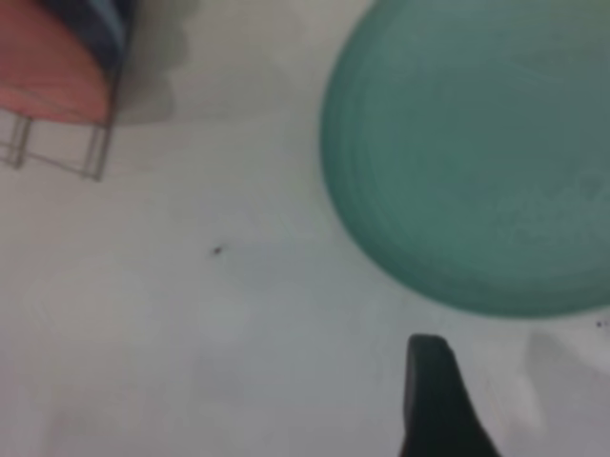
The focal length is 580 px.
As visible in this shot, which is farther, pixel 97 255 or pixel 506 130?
pixel 97 255

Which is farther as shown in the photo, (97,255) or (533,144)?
(97,255)

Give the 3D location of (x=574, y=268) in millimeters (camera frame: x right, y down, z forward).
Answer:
(119, 15, 254)

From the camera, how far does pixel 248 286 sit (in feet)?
1.10

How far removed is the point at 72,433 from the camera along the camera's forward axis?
1.214ft

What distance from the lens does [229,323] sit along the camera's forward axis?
0.34 m

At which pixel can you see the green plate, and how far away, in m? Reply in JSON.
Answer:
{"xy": [477, 161], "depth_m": 0.283}

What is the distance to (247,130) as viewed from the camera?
1.164 feet

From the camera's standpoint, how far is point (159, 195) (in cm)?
37.4

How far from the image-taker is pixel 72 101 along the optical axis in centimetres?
38.2

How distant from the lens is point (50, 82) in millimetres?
358

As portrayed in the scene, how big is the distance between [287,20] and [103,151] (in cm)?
15.4

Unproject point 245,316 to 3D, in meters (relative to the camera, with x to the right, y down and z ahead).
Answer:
(-0.031, 0.048, 0.331)

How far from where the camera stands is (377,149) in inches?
12.06

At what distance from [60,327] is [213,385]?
0.13 metres

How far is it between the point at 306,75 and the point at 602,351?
0.21 metres

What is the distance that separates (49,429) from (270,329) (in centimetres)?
17.2
